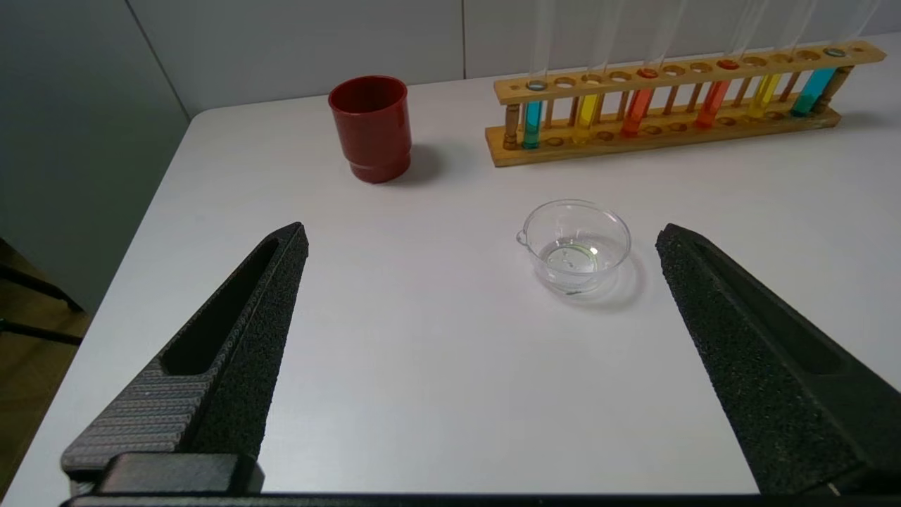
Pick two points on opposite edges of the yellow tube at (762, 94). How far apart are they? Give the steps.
Physical size ≈ 5.3 cm
Opposite edges: (753, 117), (772, 74)
Size in pixels = √((772 - 753)² + (117 - 74)²) = 47 px
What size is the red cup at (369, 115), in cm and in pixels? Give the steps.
Physical size ≈ 11.7 cm
Opposite edges: (366, 76), (375, 182)
Size in pixels = √((375 - 366)² + (182 - 76)²) = 106 px
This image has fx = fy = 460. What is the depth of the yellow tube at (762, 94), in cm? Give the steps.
Depth = focal length × physical size / size in pixels = 460 × 5.3 / 47 = 51.9 cm
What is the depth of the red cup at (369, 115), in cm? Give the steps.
Depth = focal length × physical size / size in pixels = 460 × 11.7 / 106 = 50.8 cm
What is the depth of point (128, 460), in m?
0.061
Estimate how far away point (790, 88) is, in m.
0.544
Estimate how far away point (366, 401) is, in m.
0.336
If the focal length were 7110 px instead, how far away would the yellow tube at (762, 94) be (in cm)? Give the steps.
Depth = focal length × physical size / size in pixels = 7110 × 5.3 / 47 = 801.8 cm
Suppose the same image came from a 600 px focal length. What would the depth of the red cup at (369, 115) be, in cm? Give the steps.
Depth = focal length × physical size / size in pixels = 600 × 11.7 / 106 = 66.2 cm
